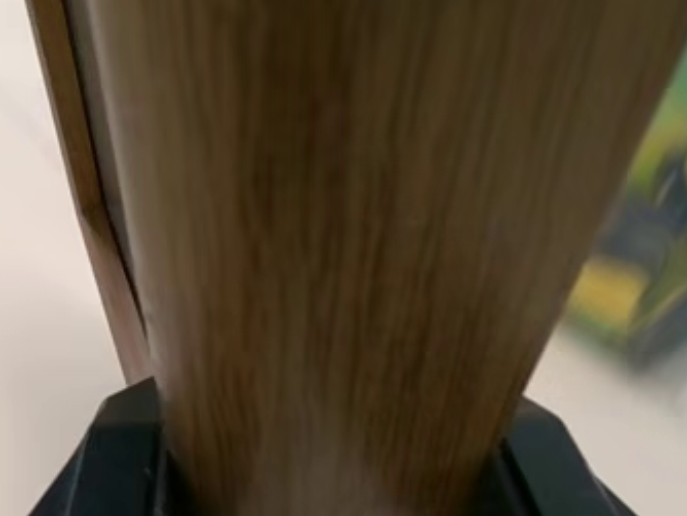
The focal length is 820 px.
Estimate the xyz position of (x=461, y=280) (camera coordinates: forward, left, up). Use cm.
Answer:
(5.9, -0.8, -0.2)

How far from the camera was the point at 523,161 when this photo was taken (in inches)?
2.21

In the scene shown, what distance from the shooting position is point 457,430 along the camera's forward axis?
0.069m

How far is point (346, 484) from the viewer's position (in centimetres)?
7.0

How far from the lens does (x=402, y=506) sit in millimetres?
74

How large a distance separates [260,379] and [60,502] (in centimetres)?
2.1

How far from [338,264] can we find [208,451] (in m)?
0.022

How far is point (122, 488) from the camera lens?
2.58 inches

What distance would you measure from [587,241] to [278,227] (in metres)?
0.023

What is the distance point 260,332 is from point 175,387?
0.035 ft

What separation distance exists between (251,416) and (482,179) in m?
0.025

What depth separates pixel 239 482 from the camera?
68 millimetres

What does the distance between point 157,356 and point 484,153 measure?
3.0cm

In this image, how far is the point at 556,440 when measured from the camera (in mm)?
75

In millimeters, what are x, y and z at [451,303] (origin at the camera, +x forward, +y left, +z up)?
(60, -8, -3)

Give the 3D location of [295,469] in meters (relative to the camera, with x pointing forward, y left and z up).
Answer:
(0.067, 0.004, -0.018)

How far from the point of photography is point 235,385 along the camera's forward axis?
0.200 ft

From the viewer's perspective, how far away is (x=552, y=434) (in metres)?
0.076
